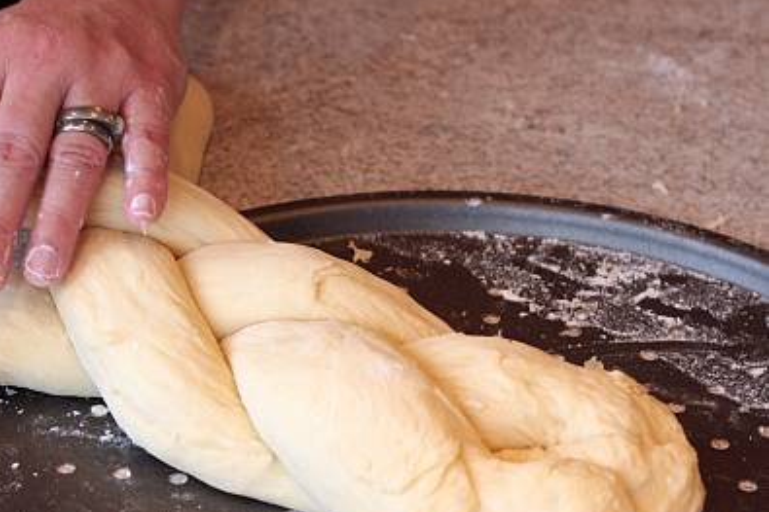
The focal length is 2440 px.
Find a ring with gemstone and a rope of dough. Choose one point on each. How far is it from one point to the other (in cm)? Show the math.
Ring with gemstone: pixel (92, 123), depth ≈ 84.4 cm
Rope of dough: pixel (271, 396), depth ≈ 78.1 cm
Difference in the image plane ≈ 10.9 cm
Depth difference = 84.4 - 78.1 = 6.3 cm
Straight-line distance = √(difference in the image plane² + depth difference²) = √(10.9² + 6.3²) = 12.6 cm
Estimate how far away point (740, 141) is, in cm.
100.4
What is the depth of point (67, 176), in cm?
82.7
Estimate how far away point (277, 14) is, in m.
1.13
